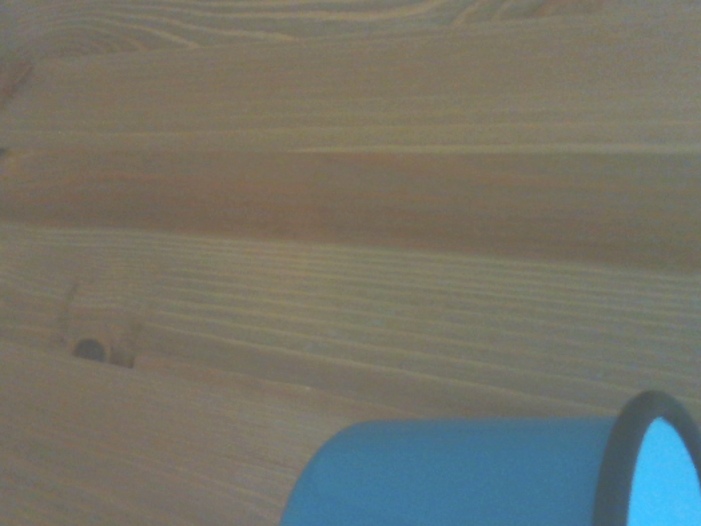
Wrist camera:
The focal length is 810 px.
The spot at x=176, y=453 and the spot at x=23, y=4 differ in depth, and the closer of them is the spot at x=176, y=453.
The spot at x=67, y=108 is at a depth of 384mm.
The spot at x=461, y=254 and the spot at x=23, y=4 sit about 295mm from each other.
From the viewpoint of this photo, the spot at x=51, y=206 is 373mm away.
The spot at x=247, y=18 sits 335mm from the camera.
In this image, the depth of the spot at x=399, y=24 is roughly 294mm.
The estimated depth of the spot at x=461, y=254 from the camera is 257mm.
